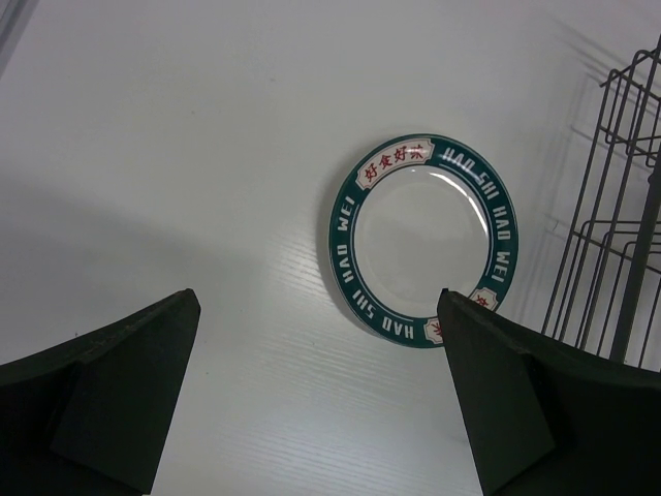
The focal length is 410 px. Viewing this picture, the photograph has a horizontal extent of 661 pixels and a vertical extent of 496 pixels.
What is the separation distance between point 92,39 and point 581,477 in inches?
13.99

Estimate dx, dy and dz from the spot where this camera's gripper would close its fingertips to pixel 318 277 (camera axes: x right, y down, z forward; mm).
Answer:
(-6, 5, 179)

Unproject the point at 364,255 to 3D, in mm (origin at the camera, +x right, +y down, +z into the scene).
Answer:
(25, 6, 337)

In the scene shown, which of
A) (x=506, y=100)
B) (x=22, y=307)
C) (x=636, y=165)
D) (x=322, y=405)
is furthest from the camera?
(x=636, y=165)

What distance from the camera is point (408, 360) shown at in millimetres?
351

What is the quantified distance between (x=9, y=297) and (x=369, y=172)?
27.0 centimetres

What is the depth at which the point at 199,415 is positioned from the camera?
302 millimetres

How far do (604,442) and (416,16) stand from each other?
378 millimetres

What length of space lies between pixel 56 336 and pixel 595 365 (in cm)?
31.5

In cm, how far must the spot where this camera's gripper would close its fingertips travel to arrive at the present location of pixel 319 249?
18.0

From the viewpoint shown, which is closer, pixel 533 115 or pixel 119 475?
pixel 119 475

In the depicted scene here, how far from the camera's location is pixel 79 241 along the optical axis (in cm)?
28.0

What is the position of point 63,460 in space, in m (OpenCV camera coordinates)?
(-0.051, 0.040, 0.075)

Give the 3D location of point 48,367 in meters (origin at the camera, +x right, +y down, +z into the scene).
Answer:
(-0.055, 0.023, 0.077)

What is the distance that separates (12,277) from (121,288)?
67 millimetres

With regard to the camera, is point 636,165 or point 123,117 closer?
point 123,117

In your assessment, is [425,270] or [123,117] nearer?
[123,117]

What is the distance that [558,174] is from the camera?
15.66 inches

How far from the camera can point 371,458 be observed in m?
0.340

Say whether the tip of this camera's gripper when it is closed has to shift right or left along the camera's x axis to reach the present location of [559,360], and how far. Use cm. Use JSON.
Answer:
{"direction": "right", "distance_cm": 5.2}

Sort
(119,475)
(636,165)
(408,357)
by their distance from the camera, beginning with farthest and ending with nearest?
1. (636,165)
2. (408,357)
3. (119,475)

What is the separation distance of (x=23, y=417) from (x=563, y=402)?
0.090 m

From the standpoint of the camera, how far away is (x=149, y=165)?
0.293 meters

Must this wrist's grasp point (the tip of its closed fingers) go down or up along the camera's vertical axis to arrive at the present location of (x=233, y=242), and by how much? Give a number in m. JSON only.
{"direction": "up", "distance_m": 0.023}

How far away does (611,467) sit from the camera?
0.061 metres

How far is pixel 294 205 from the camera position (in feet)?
1.060

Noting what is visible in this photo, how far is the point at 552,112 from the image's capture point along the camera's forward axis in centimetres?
39.6
